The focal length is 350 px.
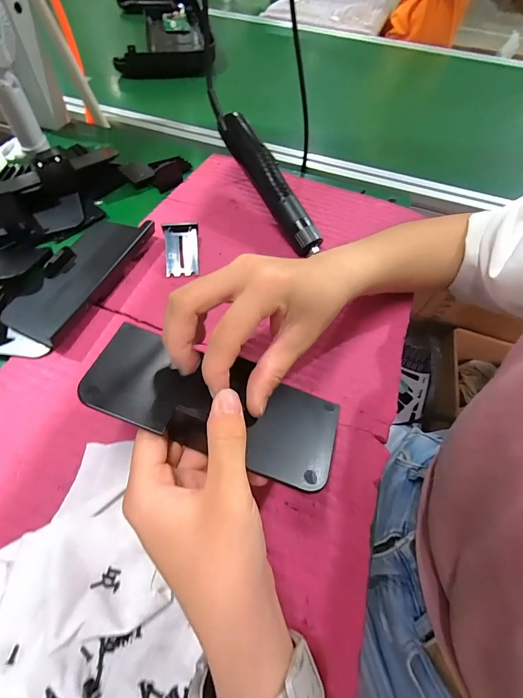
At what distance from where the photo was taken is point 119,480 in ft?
0.849

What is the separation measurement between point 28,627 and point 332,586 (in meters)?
0.180

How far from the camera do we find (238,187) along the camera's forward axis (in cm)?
44.8

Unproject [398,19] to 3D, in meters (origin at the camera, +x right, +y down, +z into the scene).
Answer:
(0.377, -0.916, 0.860)

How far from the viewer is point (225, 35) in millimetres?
861

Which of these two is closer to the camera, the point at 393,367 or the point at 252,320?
the point at 252,320

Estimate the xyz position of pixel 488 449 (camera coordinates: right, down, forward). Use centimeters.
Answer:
(15.7, 6.5, 25.4)

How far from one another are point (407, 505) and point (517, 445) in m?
0.182

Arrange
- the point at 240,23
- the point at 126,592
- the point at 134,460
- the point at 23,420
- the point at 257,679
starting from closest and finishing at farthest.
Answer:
the point at 257,679 < the point at 134,460 < the point at 126,592 < the point at 23,420 < the point at 240,23

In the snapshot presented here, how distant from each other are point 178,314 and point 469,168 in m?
1.673

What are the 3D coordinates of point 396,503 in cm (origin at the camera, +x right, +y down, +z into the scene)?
(14.6, 16.0, 40.3)

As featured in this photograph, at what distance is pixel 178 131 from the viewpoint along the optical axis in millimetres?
525

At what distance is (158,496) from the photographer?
0.184m

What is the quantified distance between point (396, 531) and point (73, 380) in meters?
0.345

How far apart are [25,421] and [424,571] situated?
0.370 metres

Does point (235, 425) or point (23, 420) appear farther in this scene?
point (23, 420)

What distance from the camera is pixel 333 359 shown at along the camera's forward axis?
324 mm

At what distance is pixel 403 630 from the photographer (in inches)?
13.74

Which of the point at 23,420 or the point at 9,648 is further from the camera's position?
the point at 23,420

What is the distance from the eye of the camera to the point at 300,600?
23.6 centimetres

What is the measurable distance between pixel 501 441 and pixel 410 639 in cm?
21.7

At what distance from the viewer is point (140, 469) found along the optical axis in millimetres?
194

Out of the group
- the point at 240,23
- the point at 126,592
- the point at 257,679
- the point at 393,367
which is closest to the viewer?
the point at 257,679
